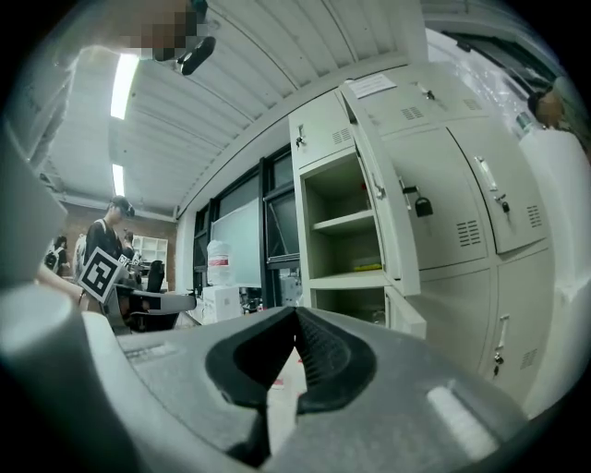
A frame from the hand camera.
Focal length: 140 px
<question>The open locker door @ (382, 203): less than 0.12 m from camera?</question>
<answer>no</answer>
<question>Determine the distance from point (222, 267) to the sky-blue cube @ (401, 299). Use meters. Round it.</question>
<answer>I can't find the sky-blue cube in this picture.</answer>
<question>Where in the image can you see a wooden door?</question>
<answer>I can't tell, because I don't see any wooden door.</answer>
